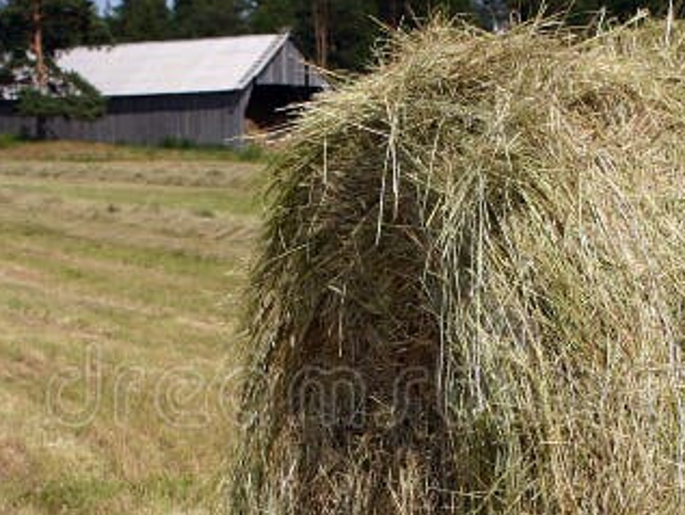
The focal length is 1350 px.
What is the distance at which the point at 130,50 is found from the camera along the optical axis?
69422 mm

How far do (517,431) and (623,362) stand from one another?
341mm

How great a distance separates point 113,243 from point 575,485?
730 inches

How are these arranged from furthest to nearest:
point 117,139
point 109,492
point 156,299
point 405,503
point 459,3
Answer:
1. point 117,139
2. point 459,3
3. point 156,299
4. point 109,492
5. point 405,503

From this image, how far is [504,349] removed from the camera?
140 inches

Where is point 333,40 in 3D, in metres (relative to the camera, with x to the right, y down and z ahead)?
(-0.44, -11.41, 72.55)

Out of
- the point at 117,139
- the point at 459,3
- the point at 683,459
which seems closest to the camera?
the point at 683,459

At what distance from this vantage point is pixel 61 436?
9116 millimetres

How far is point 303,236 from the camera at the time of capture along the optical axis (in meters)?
4.68

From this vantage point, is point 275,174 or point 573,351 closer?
point 573,351

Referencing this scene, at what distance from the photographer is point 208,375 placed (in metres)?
11.0

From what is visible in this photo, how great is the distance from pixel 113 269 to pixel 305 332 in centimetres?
1418

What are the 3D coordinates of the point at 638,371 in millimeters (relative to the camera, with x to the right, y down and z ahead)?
(783, 300, 3544)

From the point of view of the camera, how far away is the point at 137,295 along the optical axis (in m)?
16.0

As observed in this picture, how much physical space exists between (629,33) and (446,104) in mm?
913

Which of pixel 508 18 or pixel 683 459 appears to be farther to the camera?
pixel 508 18

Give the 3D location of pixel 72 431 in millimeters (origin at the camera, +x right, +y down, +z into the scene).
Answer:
(-1858, 1198, 9273)

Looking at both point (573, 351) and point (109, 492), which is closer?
point (573, 351)

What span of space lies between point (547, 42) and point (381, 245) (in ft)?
2.72

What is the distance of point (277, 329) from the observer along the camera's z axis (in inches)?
187

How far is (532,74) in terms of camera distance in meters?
4.11

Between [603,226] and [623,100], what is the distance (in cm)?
59

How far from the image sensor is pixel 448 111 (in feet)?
13.3
